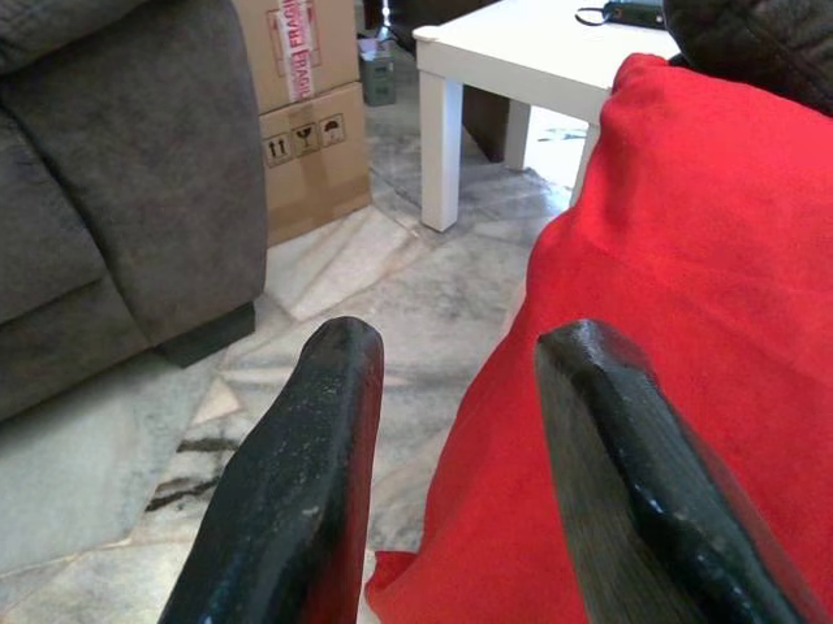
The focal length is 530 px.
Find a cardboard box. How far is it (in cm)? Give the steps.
Location: (314, 139)
Opposite edges: (311, 100), (321, 225)
Span in pixels = √((321 - 311)² + (225 - 100)²) = 125 px
Real span ≈ 22.1 cm
Distance from the camera = focal length · real span / span in pixels = 530 · 22.1 / 125 = 93.7 cm
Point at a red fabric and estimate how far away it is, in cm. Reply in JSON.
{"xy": [695, 241], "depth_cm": 24.7}
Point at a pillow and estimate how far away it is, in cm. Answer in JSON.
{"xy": [768, 44], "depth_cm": 27.7}
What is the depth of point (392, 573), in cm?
50.1
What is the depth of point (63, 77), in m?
0.454
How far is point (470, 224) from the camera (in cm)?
98.2
